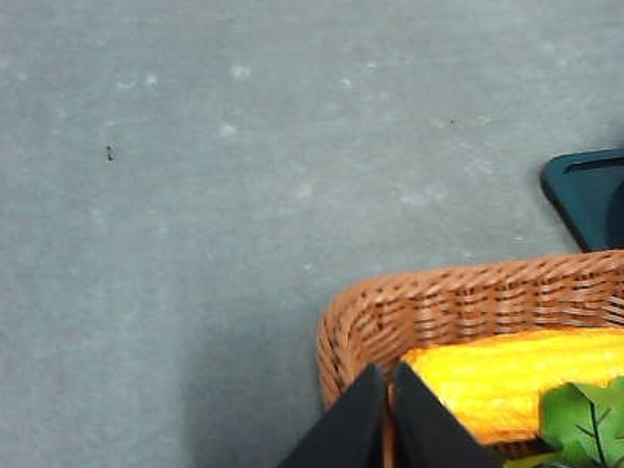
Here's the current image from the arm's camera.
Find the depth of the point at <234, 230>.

437mm

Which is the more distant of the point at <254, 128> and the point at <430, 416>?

The point at <254, 128>

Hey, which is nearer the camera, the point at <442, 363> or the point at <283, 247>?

The point at <442, 363>

